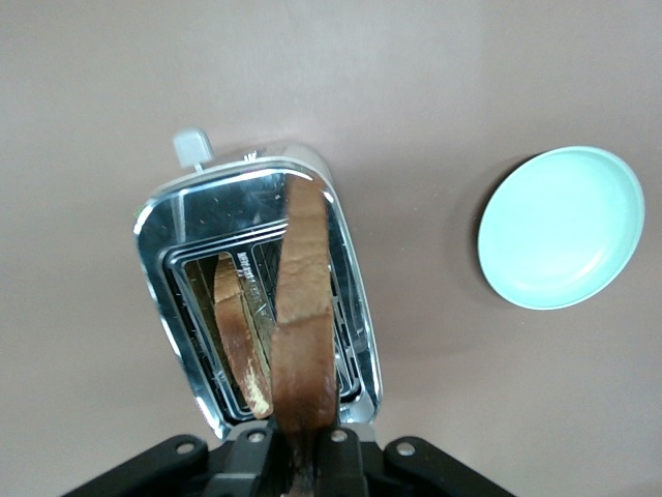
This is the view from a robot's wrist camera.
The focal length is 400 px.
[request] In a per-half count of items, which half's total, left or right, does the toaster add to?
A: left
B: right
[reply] A
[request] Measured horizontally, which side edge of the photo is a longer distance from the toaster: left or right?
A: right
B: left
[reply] A
